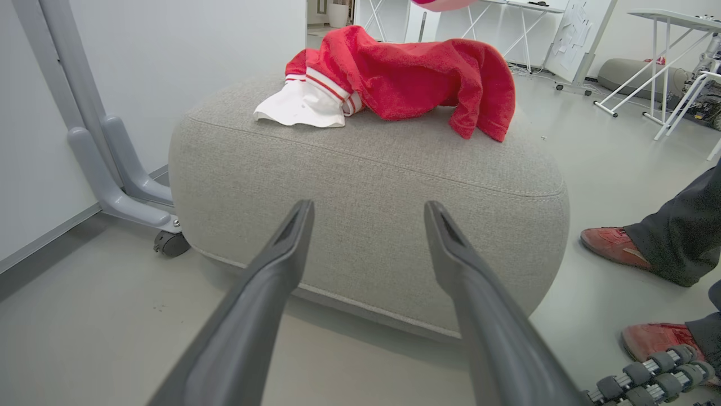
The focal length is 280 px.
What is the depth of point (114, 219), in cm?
61.7
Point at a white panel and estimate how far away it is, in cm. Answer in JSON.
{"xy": [298, 106], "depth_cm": 33.9}
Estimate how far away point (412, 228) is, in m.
0.306
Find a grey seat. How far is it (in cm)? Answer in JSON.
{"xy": [365, 170], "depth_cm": 30.9}
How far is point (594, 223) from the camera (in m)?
0.833
